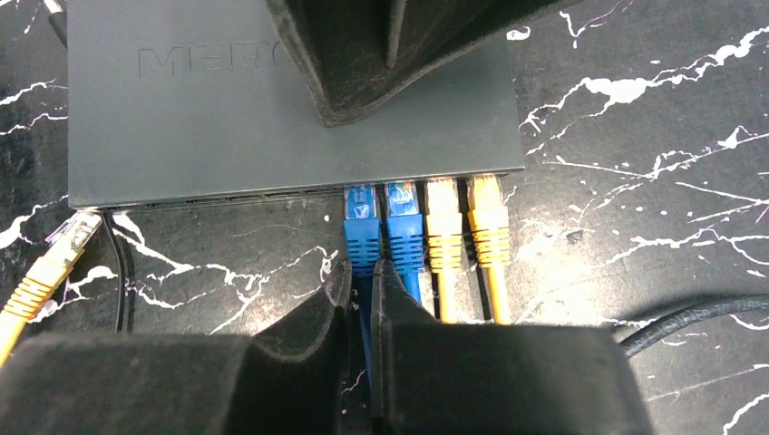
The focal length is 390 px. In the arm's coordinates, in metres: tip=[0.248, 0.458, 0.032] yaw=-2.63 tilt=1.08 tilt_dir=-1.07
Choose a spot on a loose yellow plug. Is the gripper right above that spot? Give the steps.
Loose yellow plug: at (71, 234)
Where the gripper would land: (365, 269)
Offset right in the image ~ -0.111 m
Offset up in the image ~ 0.013 m
Image right, in the arm's axes = (cos(yaw), sin(yaw)) = (cos(-2.63), sin(-2.63)) = (-0.872, -0.490)
Image up, in the arm's axes = (-sin(yaw), cos(yaw)) = (0.490, -0.872)
Move = offset right * image right + offset up * image up = -0.111 * (-0.872, -0.490) + 0.013 * (0.490, -0.872) = (0.103, 0.043) m
New position = tip + move = (0.248, 0.458) + (0.103, 0.043) = (0.351, 0.501) m
Distance to move = sqrt(0.103**2 + 0.043**2) = 0.112 m
Lined up (within 0.02 m)? 0.112 >= 0.02, so no
